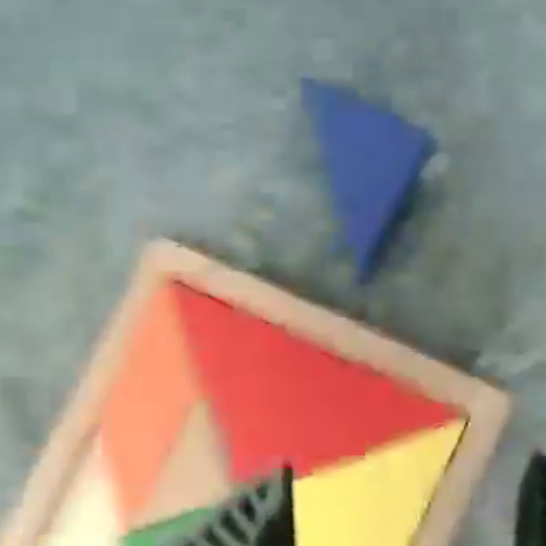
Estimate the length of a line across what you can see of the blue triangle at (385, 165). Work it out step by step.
True size ≈ 3.6 cm
Edges: (327, 181), (438, 152)
Size in the image = √((438 − 327)² + (181 − 152)²) = 115 px
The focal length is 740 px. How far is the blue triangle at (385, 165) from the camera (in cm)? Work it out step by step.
Distance from the camera = focal length × true size ÷ size in the image = 740 × 3.6 ÷ 115 = 23.2 cm
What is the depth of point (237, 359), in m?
0.224
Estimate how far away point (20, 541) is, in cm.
23.7
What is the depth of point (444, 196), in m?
0.227
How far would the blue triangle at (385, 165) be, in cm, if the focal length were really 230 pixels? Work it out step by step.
Distance from the camera = focal length × true size ÷ size in the image = 230 × 3.6 ÷ 115 = 7.2 cm
